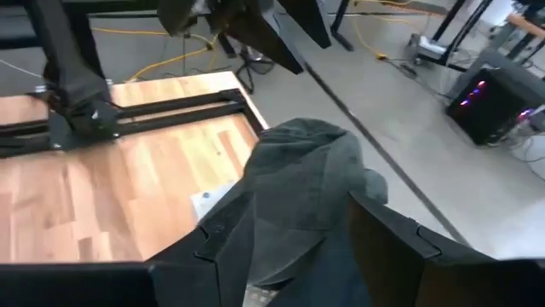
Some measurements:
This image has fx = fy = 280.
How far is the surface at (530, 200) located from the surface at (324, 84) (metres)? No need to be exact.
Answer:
They're about 1.85 metres apart.
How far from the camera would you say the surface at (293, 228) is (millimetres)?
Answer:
302 millimetres.
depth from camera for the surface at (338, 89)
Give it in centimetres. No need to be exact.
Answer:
It's about 247 centimetres away.
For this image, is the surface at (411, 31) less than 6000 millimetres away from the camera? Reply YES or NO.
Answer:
YES
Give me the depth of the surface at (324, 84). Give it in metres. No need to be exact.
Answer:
Its depth is about 2.48 metres.
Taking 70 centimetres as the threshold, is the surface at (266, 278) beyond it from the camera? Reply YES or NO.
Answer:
NO
